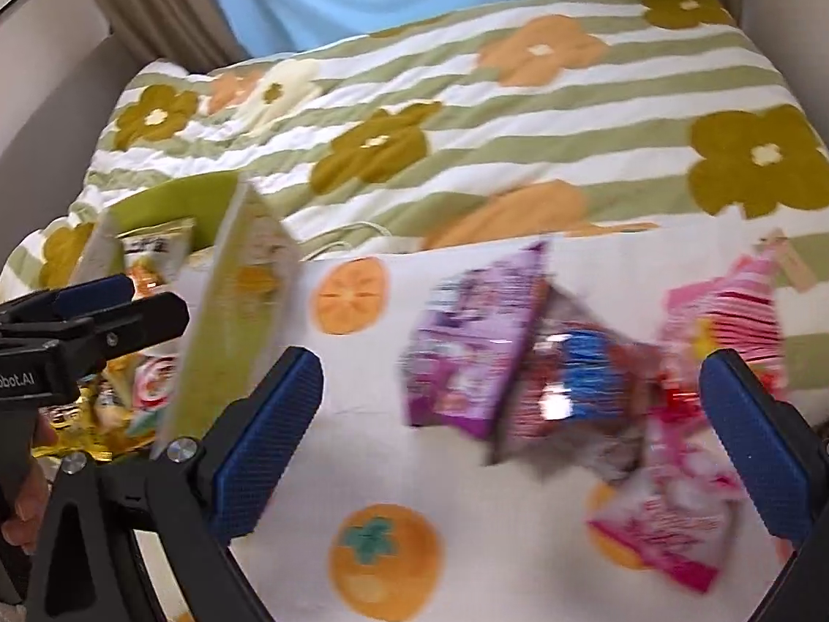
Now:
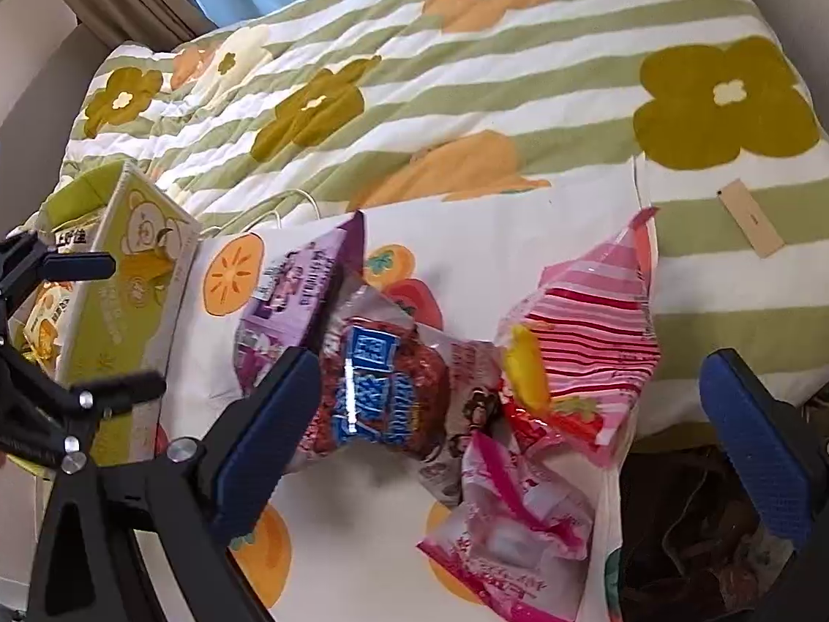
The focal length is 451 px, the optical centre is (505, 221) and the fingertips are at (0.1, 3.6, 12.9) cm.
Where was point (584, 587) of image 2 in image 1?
[734, 535]
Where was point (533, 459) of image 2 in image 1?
[682, 437]
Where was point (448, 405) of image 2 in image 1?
[632, 392]
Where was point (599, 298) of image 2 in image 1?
[756, 298]
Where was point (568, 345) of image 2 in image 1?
[737, 334]
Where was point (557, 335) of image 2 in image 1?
[730, 326]
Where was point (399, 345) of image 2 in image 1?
[605, 342]
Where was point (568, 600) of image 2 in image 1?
[719, 549]
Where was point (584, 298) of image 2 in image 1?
[747, 298]
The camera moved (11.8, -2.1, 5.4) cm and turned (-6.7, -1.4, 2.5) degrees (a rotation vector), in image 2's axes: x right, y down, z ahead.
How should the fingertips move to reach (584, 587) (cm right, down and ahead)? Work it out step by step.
In image 1: (734, 535)
Lens distortion: too large to triangulate
Depth by eye ≈ 16.0 cm
Right of the camera ≈ 3.8 cm
Down from the camera ≈ 17.6 cm
From the fingertips = (right, down, depth) - fingertips = (3.8, 17.6, 16.0) - (0.1, 3.6, 12.9) = (3.7, 14.0, 3.1) cm
Would closing now pinch that exact spot? no
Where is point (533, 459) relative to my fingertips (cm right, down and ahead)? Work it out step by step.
In image 1: (682, 437)
Lens distortion: too large to triangulate
Depth by eye ≈ 20.8 cm
Right of the camera ≈ 1.4 cm
Down from the camera ≈ 12.3 cm
From the fingertips = (right, down, depth) - fingertips = (1.4, 12.3, 20.8) - (0.1, 3.6, 12.9) = (1.3, 8.7, 7.9) cm
Would closing now pinch that exact spot? no
